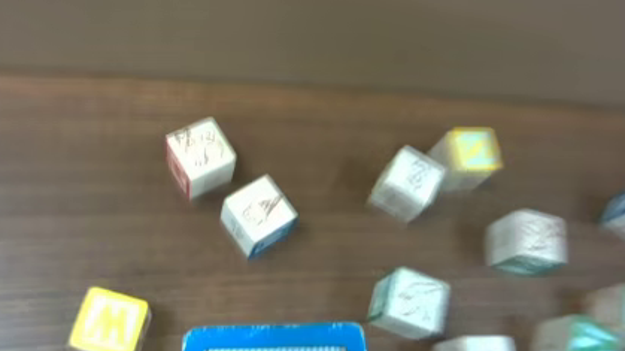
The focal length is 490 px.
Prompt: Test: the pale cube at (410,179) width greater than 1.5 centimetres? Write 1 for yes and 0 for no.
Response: 1

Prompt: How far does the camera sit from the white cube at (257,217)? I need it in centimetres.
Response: ~27.1 centimetres

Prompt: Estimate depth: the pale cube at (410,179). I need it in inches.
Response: ~11.6 inches

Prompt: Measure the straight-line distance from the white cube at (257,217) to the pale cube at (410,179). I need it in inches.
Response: ~3.9 inches

